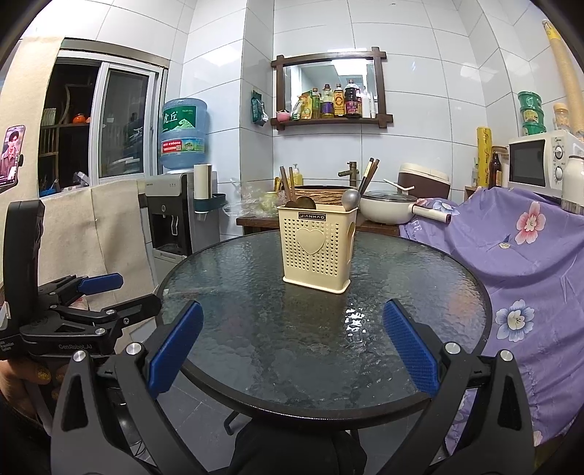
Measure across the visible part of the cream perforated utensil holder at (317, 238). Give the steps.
True span ≈ 13.8 cm
Edges: (281, 244), (352, 251)
Span in the image = sqrt((352 - 281)^2 + (251 - 244)^2) = 71 px
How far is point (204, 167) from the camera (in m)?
0.967
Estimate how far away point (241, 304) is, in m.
0.388
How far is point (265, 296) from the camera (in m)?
0.416
